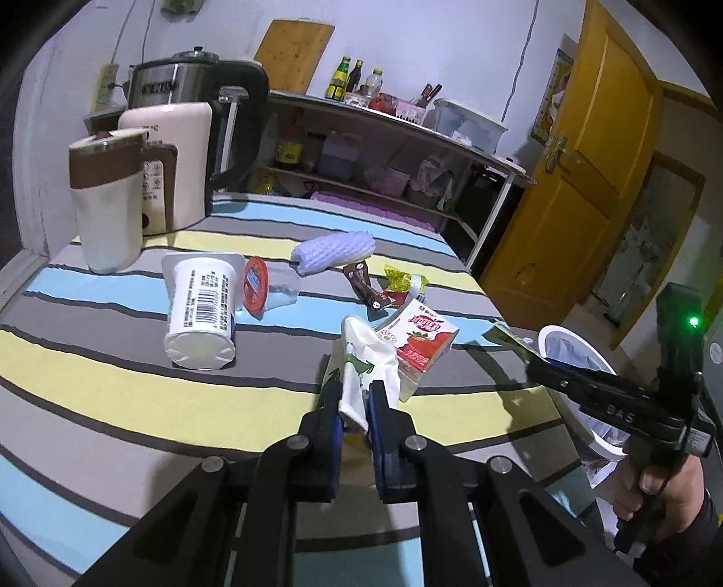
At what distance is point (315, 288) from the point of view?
0.255m

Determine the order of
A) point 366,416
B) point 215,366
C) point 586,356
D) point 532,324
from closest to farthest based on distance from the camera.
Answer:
point 366,416 → point 215,366 → point 586,356 → point 532,324

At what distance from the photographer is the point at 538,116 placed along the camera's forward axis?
904 millimetres

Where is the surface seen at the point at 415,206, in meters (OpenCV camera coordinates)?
(0.239, -0.446, 1.080)

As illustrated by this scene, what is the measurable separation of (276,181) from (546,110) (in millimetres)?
1377

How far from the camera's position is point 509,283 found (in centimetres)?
109.2

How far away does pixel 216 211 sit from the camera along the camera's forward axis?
0.321 meters

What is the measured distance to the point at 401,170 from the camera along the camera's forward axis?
3.400 feet

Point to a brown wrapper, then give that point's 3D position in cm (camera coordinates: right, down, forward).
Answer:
[363,286], at (0.5, -2.5, 26.1)

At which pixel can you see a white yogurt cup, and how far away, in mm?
(201, 311), 136 mm

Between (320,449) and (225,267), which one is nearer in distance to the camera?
(320,449)

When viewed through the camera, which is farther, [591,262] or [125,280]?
[591,262]

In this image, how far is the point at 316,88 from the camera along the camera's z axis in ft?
2.897

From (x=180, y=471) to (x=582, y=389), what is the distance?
0.858ft

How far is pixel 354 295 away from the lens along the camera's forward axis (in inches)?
10.39

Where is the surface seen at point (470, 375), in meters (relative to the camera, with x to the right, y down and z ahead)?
(0.097, 0.053, 0.224)

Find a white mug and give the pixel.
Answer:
[105, 198]

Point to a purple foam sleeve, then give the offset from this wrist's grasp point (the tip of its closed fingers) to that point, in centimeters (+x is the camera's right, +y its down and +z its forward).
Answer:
(334, 251), offset (-2.3, -9.7, 14.2)

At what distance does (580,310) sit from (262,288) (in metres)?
2.863

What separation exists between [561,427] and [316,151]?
1.157 m

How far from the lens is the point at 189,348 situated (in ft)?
0.447

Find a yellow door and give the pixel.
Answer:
(587,158)
